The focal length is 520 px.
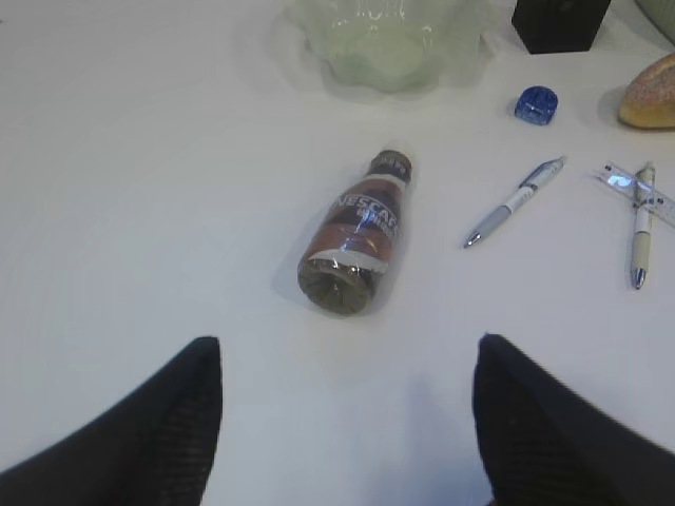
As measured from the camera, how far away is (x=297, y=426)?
1.091ft

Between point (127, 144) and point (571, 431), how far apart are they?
0.487m

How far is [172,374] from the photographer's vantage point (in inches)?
3.84

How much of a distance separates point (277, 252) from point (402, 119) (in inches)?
7.91

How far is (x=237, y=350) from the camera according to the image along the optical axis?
0.364 m

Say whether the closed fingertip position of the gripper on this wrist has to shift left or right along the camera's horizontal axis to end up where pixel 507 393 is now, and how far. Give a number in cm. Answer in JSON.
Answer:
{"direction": "right", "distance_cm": 3.0}

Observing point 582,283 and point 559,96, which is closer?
point 582,283

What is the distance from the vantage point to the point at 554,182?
1.539ft

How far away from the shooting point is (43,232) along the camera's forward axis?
1.396 feet

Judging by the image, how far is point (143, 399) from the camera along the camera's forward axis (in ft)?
0.294

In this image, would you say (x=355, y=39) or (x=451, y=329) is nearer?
(x=451, y=329)

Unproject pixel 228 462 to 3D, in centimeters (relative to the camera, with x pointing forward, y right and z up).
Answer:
(31.9, -6.7, -13.8)

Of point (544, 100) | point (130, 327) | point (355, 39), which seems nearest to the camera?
point (130, 327)

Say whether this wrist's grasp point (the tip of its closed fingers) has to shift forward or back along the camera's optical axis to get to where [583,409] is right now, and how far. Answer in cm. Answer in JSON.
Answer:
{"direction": "back", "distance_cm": 3.4}

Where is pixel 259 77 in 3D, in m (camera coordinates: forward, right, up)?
(0.558, -0.084, 0.170)

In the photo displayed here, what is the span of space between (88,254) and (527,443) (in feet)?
1.301

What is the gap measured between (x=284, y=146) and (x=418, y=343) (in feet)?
0.756

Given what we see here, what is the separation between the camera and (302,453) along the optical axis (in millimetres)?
323

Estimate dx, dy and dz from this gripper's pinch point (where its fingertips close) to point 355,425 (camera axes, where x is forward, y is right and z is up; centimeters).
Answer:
(21.3, 0.9, -9.0)

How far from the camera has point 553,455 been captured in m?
0.081

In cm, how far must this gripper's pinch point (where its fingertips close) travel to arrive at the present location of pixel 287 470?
22.8

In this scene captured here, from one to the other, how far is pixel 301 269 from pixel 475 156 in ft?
0.743

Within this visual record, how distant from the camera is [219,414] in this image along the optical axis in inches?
4.51

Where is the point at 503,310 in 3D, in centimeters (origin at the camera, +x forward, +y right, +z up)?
(38.7, 12.3, -5.5)

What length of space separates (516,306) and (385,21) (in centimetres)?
39.1

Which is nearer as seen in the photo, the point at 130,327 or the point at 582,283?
the point at 130,327

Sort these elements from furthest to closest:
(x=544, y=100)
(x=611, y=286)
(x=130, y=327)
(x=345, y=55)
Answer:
1. (x=345, y=55)
2. (x=544, y=100)
3. (x=611, y=286)
4. (x=130, y=327)
